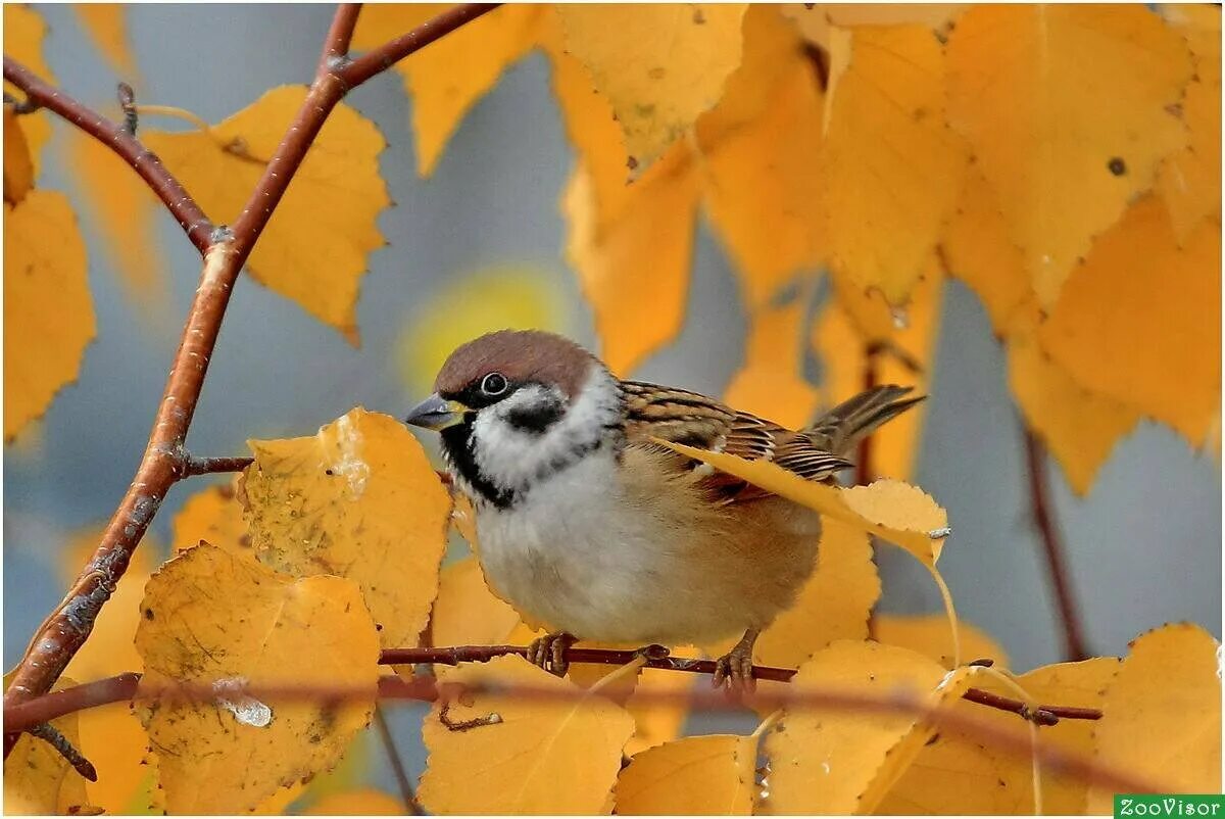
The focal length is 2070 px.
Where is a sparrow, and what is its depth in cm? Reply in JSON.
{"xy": [630, 495], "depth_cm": 44.8}
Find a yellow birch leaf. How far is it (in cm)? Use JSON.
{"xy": [846, 506], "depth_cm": 31.2}
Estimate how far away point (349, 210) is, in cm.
40.3
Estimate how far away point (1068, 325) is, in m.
0.406
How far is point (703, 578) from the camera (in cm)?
44.5
